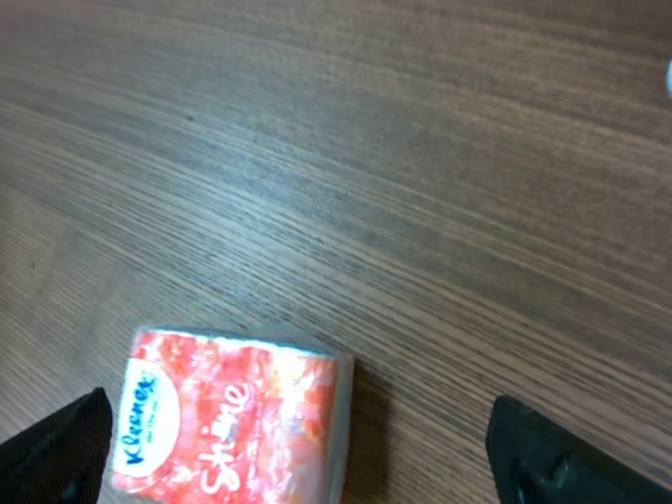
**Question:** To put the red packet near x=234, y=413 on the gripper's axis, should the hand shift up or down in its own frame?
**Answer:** Move down.

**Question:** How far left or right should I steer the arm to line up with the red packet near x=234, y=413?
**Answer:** Looks like 0.8 in to the left.

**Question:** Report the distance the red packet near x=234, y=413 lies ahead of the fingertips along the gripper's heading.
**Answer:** 1.2 in or so.

